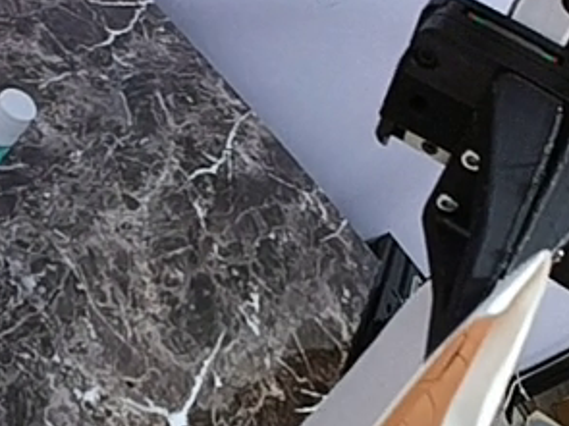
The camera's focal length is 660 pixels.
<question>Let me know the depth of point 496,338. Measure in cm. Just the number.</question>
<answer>9.3</answer>
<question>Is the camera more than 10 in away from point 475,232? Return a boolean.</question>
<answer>False</answer>
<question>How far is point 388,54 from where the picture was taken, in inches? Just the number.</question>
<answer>29.9</answer>
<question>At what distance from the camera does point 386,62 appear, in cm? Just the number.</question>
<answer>76.4</answer>
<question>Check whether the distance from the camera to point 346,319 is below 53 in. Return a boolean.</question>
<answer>True</answer>
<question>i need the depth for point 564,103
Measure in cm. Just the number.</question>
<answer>17.2</answer>
